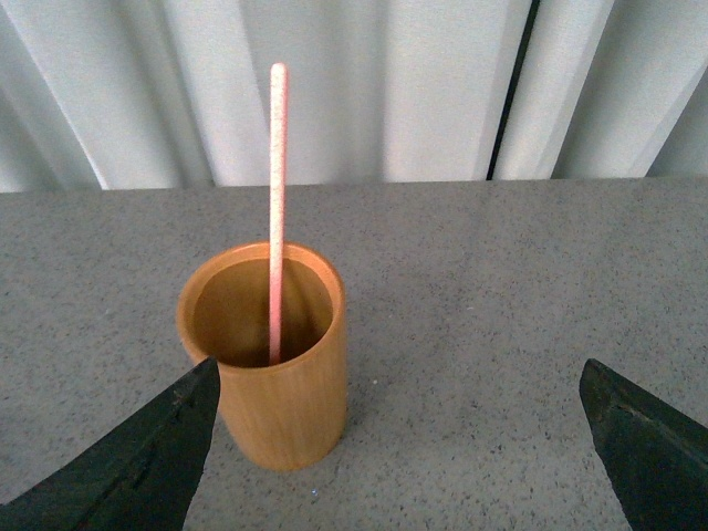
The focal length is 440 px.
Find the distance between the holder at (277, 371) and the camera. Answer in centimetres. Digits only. 19
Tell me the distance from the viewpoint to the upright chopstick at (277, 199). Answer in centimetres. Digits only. 22
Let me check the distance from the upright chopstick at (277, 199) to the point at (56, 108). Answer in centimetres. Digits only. 34
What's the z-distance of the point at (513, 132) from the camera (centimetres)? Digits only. 47
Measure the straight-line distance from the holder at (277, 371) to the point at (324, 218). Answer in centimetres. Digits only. 29
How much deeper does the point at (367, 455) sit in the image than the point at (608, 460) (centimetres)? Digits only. 20
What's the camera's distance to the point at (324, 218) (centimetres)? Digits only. 46
